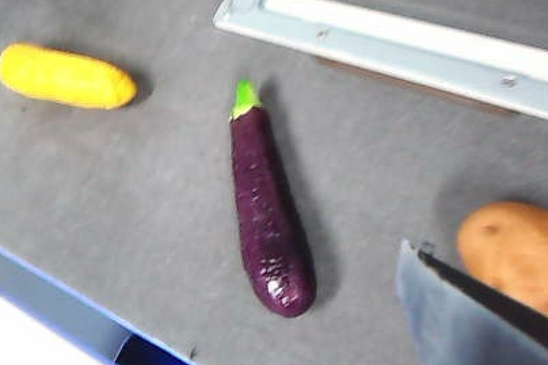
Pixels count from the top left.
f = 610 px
If the eggplant moves to the left, does it get farther from the gripper? Reply YES or NO.
NO
Keeping the eggplant where it is, which way must the brown potato be moved to reach it, right or left?
left
